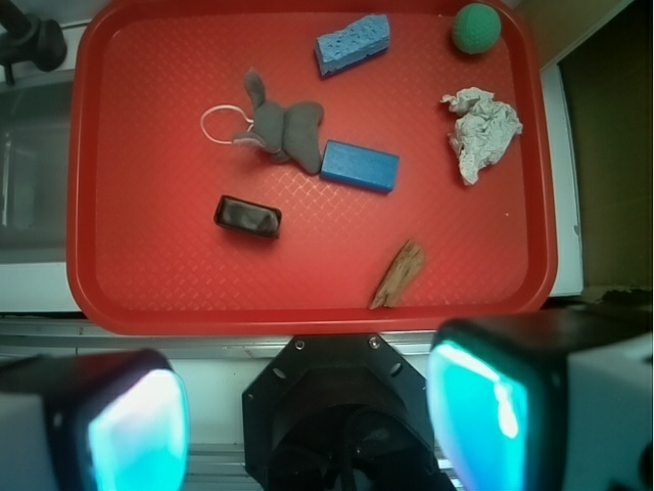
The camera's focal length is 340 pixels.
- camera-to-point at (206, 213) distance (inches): 12
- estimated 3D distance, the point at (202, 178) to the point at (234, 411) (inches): 8
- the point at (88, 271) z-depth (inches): 11
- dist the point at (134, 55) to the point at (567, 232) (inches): 18
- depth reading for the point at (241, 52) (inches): 12
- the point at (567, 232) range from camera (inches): 12
